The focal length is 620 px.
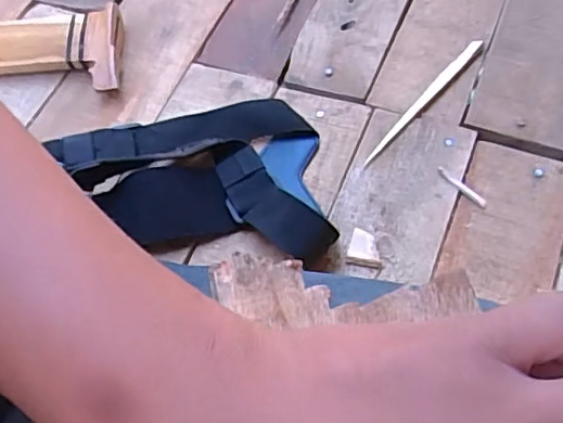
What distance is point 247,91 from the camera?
0.570 metres

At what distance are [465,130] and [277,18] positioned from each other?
0.217 m

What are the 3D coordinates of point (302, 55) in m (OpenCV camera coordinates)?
(0.020, -0.147, 0.586)

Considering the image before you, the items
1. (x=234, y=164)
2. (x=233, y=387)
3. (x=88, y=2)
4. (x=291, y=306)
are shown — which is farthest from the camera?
(x=88, y=2)

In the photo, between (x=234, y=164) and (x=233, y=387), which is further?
(x=234, y=164)

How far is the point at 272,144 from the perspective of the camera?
1.749ft

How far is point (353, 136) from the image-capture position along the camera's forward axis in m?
0.535

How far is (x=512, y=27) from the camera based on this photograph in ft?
1.913

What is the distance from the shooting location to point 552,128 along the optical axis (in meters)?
0.525

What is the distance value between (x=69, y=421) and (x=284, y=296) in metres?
0.078

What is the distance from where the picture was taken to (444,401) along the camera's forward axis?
15.5cm

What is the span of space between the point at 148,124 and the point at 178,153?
5.5 centimetres

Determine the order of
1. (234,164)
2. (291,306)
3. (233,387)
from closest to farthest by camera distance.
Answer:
(233,387) < (291,306) < (234,164)

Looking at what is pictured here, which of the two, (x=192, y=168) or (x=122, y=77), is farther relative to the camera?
(x=122, y=77)

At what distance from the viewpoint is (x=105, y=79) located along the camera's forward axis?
1.861 ft

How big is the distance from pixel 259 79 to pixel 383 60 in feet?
0.384

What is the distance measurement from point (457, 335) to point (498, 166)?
1.237 ft

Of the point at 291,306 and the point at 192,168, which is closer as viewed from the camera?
the point at 291,306

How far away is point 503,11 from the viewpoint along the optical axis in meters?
0.594

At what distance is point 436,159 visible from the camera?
0.515 metres

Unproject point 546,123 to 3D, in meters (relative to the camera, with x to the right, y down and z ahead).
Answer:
(0.226, -0.076, 0.526)

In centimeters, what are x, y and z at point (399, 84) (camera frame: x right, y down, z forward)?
(10.8, -11.7, 56.6)

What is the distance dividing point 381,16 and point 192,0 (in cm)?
19.3
